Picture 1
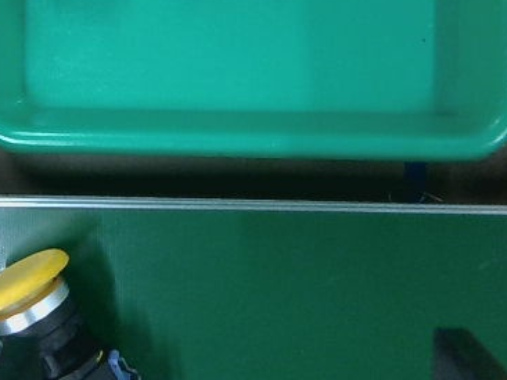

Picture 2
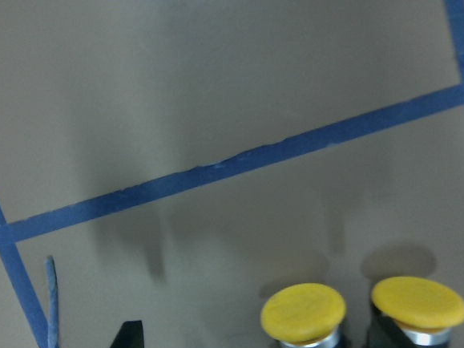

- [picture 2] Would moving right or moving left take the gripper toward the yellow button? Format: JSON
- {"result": "right"}
